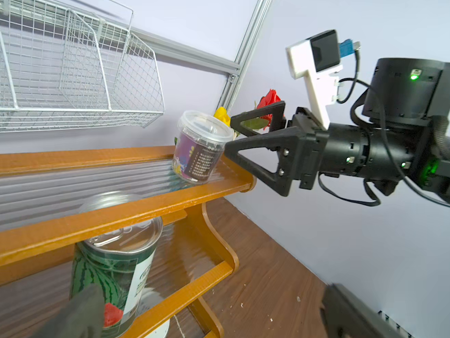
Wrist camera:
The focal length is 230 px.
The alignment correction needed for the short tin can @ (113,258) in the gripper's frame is 3.1 inches to the left and 2.3 inches down.
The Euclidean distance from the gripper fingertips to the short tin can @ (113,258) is 4.8 inches.
